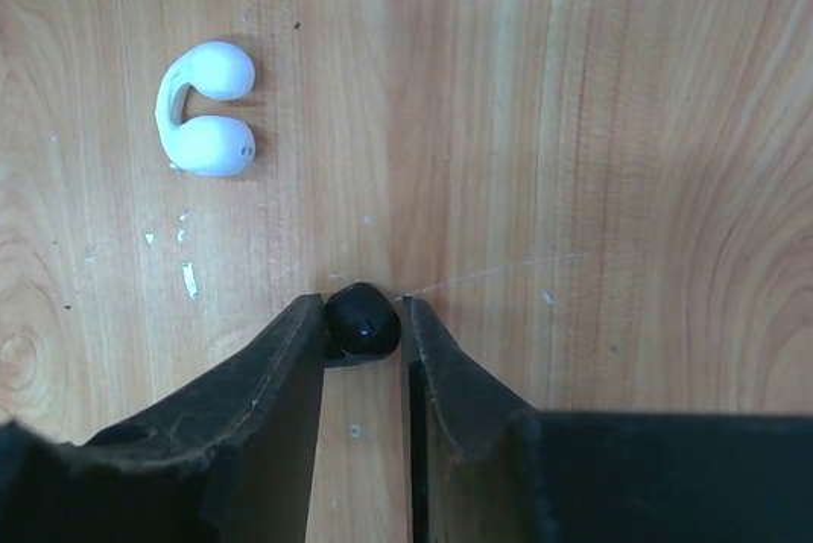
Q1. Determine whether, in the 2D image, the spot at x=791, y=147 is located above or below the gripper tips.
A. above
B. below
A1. A. above

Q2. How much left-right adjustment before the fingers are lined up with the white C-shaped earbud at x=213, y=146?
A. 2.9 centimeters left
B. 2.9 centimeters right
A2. A. 2.9 centimeters left

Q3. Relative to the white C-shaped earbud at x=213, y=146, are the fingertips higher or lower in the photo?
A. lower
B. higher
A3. A. lower

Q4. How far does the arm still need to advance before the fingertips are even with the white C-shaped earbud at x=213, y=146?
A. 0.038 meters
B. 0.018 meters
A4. B. 0.018 meters

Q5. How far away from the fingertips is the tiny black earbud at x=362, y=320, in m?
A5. 0.003 meters

